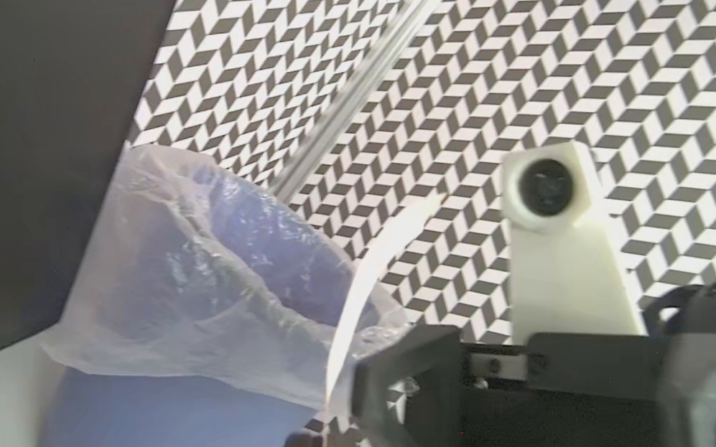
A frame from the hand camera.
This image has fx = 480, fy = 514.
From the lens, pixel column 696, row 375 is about 14 cm away.
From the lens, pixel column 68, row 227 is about 24 cm away.
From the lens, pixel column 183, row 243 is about 33 cm away.
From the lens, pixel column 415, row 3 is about 77 cm away.
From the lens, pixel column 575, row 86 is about 73 cm away.
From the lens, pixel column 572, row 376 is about 20 cm away.
